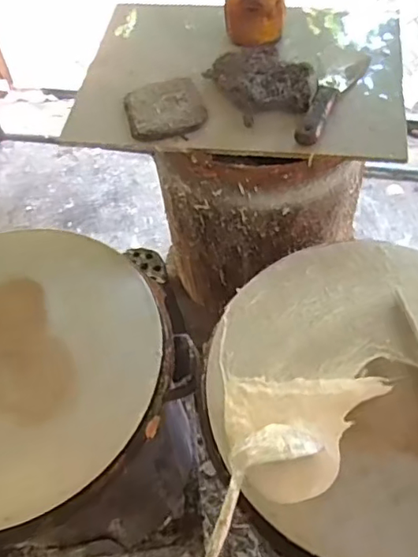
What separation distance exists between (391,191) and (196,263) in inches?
41.93

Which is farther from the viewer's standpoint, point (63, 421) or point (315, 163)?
point (315, 163)

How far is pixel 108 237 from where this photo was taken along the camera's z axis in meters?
1.796

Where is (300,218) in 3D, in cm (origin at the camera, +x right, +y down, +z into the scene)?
(14.3, -9.4, 84.8)

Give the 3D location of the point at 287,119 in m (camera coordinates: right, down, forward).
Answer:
(0.110, -0.222, 0.747)

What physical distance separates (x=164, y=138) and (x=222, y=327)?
277 mm

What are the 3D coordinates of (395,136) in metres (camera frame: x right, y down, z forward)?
(0.258, -0.197, 0.733)

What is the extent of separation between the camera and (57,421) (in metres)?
0.651

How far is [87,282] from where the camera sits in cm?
74.4

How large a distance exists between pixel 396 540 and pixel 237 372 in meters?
0.238

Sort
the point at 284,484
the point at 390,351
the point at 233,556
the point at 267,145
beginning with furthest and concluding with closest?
the point at 233,556
the point at 267,145
the point at 390,351
the point at 284,484

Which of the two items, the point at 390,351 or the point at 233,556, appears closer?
the point at 390,351

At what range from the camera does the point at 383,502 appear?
56.6 centimetres

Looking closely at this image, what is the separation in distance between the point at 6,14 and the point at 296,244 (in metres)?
1.966

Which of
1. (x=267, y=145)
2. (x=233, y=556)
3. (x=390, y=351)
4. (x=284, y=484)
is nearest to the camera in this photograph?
(x=284, y=484)

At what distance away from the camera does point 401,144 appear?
2.377ft

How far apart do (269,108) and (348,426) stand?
16.90 inches

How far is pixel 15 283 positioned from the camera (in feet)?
2.414

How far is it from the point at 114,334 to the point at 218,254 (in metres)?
0.300

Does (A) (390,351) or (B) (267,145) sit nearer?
(A) (390,351)

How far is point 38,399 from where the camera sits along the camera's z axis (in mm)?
665

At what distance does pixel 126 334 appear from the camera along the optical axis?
703mm

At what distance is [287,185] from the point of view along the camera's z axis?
76.5 centimetres
